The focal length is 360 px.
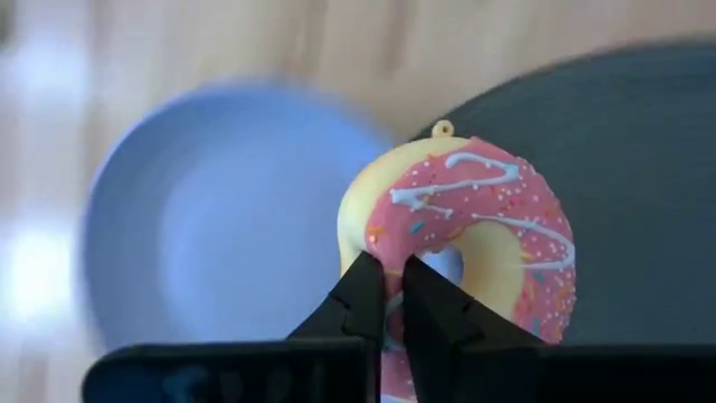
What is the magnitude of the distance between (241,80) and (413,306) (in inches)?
6.60

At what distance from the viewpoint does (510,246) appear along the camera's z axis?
10.8 cm

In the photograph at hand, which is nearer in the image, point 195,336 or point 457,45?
point 457,45

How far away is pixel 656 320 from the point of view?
6.89 inches

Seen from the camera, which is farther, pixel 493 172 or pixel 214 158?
pixel 214 158

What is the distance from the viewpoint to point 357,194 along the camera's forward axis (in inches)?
4.06

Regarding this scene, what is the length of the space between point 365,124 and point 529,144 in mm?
82

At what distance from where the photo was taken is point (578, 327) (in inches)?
7.13

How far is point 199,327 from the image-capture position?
20.8 cm

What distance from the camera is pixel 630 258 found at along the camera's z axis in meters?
0.17

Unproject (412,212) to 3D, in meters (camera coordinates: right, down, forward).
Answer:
(0.014, 0.002, 0.097)

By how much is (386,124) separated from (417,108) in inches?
0.70

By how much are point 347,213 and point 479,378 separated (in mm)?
61

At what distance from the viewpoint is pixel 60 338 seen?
23.6cm

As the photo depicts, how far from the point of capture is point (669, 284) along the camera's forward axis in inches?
6.79

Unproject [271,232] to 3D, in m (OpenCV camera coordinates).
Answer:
(-0.048, 0.014, 0.195)

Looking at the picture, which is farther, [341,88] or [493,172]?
[341,88]

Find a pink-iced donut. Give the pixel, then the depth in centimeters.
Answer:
(476, 234), 10.8 centimeters
